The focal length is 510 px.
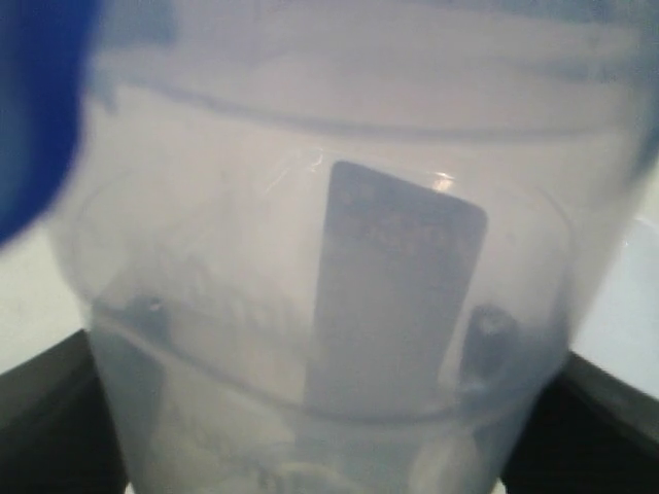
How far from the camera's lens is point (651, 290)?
0.270 metres

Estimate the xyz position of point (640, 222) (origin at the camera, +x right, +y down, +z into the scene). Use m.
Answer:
(0.202, -0.001, 0.329)

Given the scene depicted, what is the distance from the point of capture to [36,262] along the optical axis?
0.848 feet

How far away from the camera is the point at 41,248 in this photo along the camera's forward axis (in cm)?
26.8

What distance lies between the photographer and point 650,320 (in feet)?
0.820

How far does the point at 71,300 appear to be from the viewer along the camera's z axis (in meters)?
0.238

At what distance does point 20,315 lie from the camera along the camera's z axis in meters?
0.228

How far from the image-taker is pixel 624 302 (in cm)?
26.1

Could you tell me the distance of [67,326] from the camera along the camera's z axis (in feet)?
0.734

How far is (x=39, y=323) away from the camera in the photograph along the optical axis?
0.225 m
